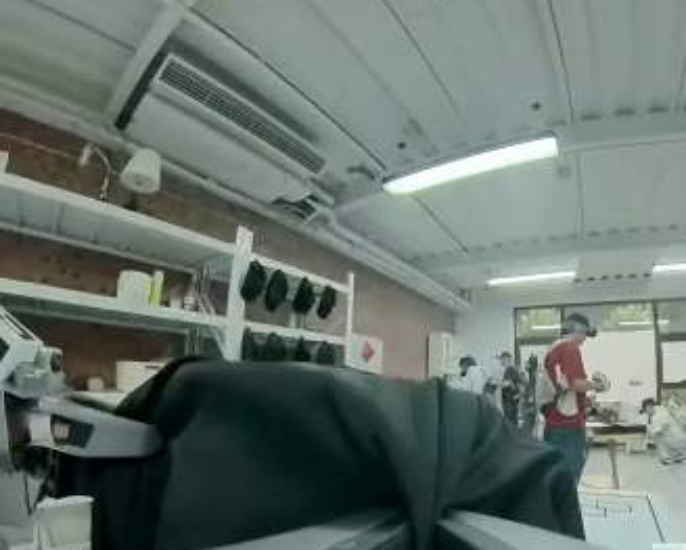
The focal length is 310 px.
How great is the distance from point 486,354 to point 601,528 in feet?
15.00

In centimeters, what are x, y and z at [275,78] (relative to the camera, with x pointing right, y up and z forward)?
(-43.8, 115.8, 186.1)

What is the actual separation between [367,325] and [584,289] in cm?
344.8

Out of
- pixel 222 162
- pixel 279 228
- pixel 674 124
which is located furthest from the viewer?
pixel 279 228

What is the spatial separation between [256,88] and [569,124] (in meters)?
2.11

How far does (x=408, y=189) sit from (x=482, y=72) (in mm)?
922

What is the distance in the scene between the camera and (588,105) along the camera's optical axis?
1641 mm

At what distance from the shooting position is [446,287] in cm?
492.9

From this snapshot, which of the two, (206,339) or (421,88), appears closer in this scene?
(421,88)

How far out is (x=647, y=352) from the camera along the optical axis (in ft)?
10.45

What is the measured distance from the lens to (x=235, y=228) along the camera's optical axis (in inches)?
111.97

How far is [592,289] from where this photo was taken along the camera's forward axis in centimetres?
393.4

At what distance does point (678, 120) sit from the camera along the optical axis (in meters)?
1.31

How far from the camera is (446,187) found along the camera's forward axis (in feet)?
9.56

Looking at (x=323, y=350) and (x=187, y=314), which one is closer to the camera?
(x=187, y=314)

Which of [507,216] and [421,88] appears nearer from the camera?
[421,88]

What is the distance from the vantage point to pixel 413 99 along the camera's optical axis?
2030mm

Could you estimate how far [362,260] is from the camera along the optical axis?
374.5 centimetres

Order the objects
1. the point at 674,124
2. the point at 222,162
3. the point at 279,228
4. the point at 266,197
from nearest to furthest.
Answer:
the point at 674,124
the point at 222,162
the point at 266,197
the point at 279,228

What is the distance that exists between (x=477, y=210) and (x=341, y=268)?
1640 millimetres

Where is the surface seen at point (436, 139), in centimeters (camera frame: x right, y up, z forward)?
(65.4, 105.5, 233.6)

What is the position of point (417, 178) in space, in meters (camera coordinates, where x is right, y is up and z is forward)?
(0.489, 0.681, 2.191)

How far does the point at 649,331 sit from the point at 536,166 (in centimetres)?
345.2
